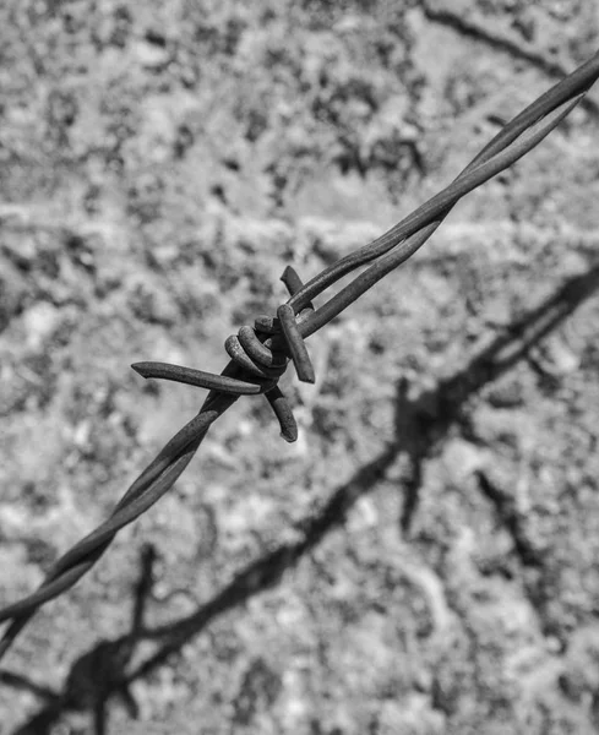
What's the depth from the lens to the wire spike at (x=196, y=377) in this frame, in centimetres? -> 21.4 cm.
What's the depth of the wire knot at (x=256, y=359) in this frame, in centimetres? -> 21.4 cm.
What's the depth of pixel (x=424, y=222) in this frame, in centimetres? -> 22.2 cm.
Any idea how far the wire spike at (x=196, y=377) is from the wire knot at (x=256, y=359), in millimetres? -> 10 mm.
